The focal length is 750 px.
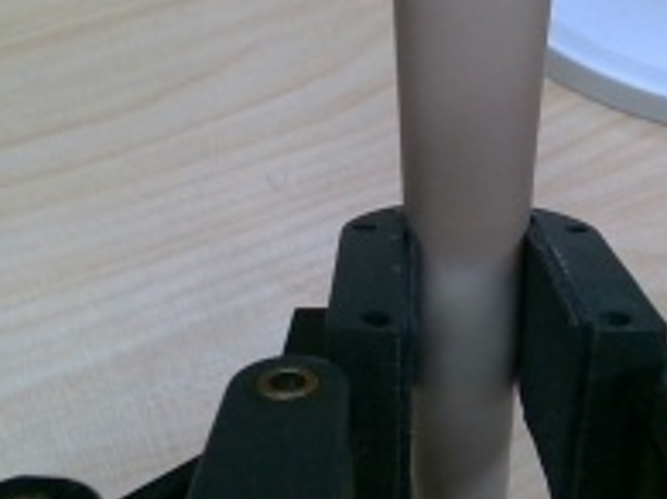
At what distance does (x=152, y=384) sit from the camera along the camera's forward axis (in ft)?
0.65

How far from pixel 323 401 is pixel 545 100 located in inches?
7.51

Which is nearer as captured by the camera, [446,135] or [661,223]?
[446,135]

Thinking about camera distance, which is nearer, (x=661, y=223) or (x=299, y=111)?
(x=661, y=223)

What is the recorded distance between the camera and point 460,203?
0.09 metres

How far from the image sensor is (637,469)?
0.08m

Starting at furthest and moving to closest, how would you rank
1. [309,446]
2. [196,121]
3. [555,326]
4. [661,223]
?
1. [196,121]
2. [661,223]
3. [555,326]
4. [309,446]

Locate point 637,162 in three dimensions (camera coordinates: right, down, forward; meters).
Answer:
(0.096, -0.028, 0.227)

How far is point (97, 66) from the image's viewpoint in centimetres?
24.8

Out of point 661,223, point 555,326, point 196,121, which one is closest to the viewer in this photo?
point 555,326

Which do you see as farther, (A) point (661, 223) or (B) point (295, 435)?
(A) point (661, 223)

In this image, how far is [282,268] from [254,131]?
0.157 feet

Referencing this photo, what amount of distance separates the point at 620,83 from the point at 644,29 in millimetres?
26

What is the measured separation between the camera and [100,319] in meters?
0.21

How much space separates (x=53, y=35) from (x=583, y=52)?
0.17 metres

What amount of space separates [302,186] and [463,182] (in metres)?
0.14

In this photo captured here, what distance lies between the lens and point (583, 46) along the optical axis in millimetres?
234

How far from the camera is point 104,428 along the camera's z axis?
19.4 centimetres

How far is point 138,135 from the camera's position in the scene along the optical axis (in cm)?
23.5

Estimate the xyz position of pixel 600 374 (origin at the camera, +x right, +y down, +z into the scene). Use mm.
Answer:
(29, 14, 78)

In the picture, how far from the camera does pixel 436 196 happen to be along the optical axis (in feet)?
0.30

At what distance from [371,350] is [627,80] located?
185 mm

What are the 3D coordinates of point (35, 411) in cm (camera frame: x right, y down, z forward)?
(-7.5, 4.2, 19.7)
